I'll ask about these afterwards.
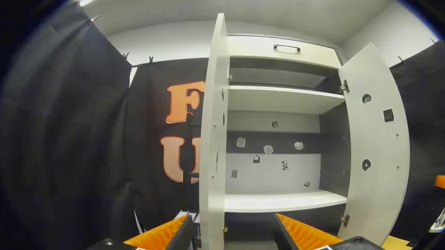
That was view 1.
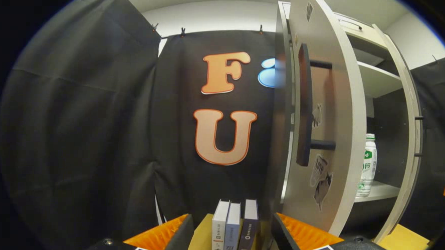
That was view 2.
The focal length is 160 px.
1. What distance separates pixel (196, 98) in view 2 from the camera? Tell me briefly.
The camera is separated from pixel (196, 98) in view 2 by 84.4 cm.
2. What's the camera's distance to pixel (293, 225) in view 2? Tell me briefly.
Pixel (293, 225) in view 2 is at a depth of 10.2 cm.
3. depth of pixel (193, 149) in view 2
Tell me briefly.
The z-distance from the camera to pixel (193, 149) in view 2 is 82.5 cm.
